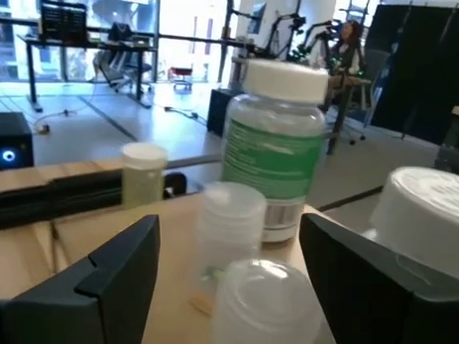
Check whether the width of the small yellowish vial is under 50 mm. Return a boolean. True
Between the small yellowish vial and the wide white cap, which is at greater depth? The small yellowish vial is the more distant one.
If you stretched a string from the wide white cap at (452, 233) straight to the small yellowish vial at (143, 171), how long would it be in millimeters? A rough figure will do. They're about 140 mm apart.
Along whichever side is longest, how long is the small yellowish vial in millimeters? A rough figure will do. About 36 mm, I think.
